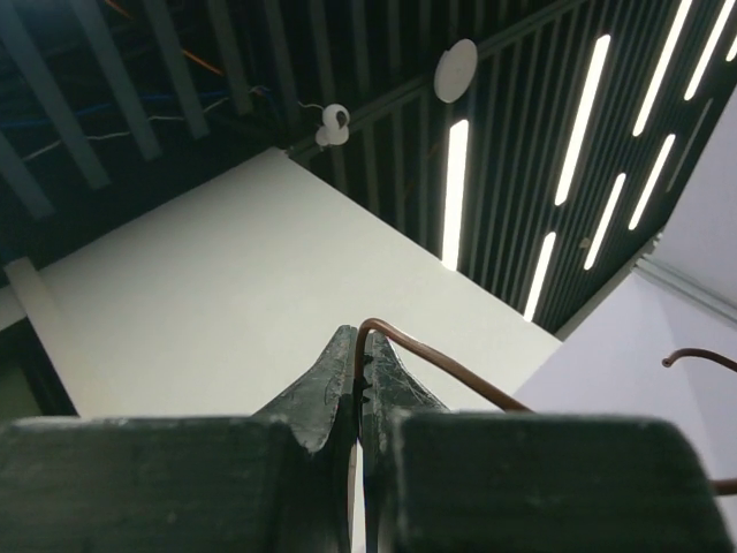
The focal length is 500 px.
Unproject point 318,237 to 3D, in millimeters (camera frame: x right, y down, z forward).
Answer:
(-136, -105, 1355)

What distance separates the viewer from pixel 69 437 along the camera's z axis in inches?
1.32

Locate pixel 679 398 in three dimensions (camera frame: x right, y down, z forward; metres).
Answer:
(0.531, 0.207, 0.841)

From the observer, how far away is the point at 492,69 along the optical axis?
2661mm

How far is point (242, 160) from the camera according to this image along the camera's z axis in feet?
5.49

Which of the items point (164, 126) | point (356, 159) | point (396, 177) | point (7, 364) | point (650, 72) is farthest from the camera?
point (650, 72)

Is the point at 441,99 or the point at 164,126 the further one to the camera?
the point at 441,99

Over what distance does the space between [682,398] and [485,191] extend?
2.52 m

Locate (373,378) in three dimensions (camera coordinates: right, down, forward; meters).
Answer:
(0.001, 0.021, 0.102)

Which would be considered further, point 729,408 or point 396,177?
point 396,177

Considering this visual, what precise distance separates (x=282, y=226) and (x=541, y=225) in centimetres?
279.4

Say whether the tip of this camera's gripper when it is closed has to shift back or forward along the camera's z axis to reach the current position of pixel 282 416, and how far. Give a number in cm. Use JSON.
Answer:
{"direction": "back", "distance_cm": 6.7}

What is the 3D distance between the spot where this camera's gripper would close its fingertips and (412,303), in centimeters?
100.4

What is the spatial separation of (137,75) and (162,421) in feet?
5.88

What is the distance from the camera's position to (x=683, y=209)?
880 mm

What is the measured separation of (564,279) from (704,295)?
140.28 inches

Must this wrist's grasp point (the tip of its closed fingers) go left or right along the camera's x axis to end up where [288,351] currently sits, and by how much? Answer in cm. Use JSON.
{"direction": "left", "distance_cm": 17.4}

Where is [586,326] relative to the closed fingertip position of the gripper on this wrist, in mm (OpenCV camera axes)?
(436, 80, 834)

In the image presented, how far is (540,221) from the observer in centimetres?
371.2

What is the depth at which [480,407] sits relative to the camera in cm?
95.9

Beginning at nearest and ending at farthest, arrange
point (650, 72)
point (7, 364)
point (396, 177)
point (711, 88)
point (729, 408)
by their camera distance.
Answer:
point (729, 408) → point (7, 364) → point (396, 177) → point (650, 72) → point (711, 88)

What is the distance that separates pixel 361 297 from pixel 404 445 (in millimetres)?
1147

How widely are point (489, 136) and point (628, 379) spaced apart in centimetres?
235.4

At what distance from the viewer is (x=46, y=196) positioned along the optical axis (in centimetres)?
152.4

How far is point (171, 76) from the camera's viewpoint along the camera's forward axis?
159.6 centimetres

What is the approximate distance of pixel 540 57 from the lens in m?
2.88

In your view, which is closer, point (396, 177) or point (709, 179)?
point (709, 179)
